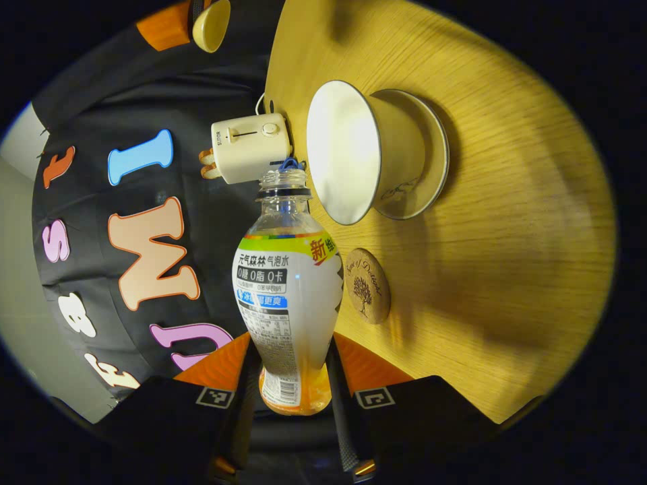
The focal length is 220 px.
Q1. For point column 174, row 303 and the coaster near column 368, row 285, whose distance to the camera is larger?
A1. point column 174, row 303

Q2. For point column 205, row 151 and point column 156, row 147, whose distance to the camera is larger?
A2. point column 156, row 147

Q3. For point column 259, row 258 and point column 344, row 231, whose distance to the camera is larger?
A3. point column 344, row 231

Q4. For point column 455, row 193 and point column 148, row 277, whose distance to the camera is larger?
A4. point column 148, row 277

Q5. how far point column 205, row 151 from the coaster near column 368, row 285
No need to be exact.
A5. approximately 484 mm

